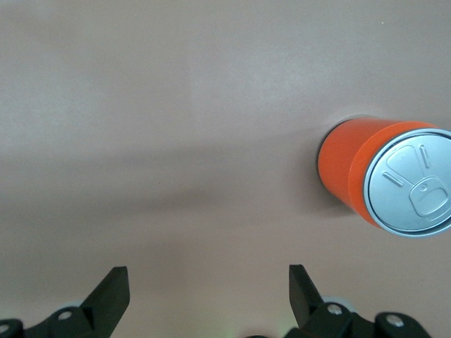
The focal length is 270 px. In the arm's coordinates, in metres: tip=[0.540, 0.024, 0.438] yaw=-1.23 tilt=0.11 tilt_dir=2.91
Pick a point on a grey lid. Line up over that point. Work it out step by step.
Grey lid: at (416, 181)
Going straight down, the gripper lands at: (232, 155)
Offset right in the picture ≈ 0.275 m
Offset up in the picture ≈ -0.007 m
Picture right, in the arm's axes = (cos(yaw), sin(yaw)) = (cos(-1.23), sin(-1.23)) = (0.334, -0.942)
Picture up, in the arm's axes = (-sin(yaw), cos(yaw)) = (0.942, 0.334)
Move = offset right · picture right + offset up · picture up = 0.275 · (0.334, -0.942) + (-0.007) · (0.942, 0.334) = (0.085, -0.261) m
Target = tip + move = (0.540, 0.024) + (0.085, -0.261) = (0.625, -0.237) m
Distance to move = √(0.085² + (-0.261)²) = 0.274 m
Already lined up (within 0.02 m)? 0.274 ≥ 0.02, so no
